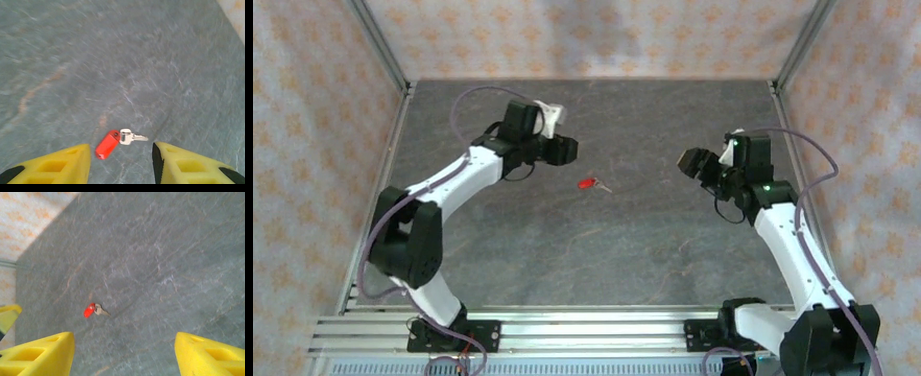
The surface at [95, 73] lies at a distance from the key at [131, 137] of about 0.122 metres.
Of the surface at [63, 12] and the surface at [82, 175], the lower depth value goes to the surface at [82, 175].
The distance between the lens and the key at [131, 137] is 0.254 metres.
